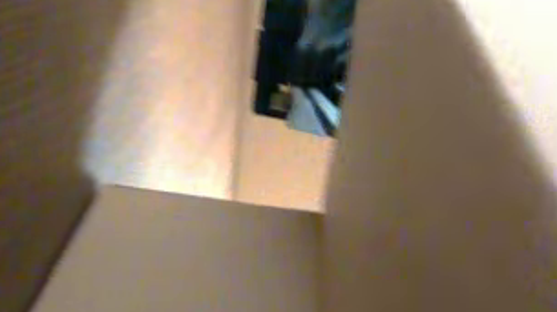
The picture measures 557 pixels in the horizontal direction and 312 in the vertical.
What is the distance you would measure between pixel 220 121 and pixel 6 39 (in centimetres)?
49.2

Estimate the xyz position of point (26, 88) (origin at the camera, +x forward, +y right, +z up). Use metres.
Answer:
(0.179, -0.081, 0.022)

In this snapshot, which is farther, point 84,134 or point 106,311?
point 84,134

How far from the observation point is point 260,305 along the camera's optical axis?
0.211 meters

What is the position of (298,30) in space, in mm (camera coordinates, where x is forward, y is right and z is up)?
(292, 9, 61)

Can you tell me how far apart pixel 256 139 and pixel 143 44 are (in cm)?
62.9

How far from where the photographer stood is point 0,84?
163 millimetres

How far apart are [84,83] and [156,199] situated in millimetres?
59

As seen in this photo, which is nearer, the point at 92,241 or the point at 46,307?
the point at 46,307

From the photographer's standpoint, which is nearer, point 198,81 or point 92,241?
point 92,241

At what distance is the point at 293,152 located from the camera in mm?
939

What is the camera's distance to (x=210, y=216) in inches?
9.75

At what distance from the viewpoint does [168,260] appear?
0.225 meters

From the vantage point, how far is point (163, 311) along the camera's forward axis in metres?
0.205

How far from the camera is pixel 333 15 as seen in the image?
10.00 inches

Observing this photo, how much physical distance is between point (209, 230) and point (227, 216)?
0.46 inches

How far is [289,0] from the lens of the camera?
0.289 m
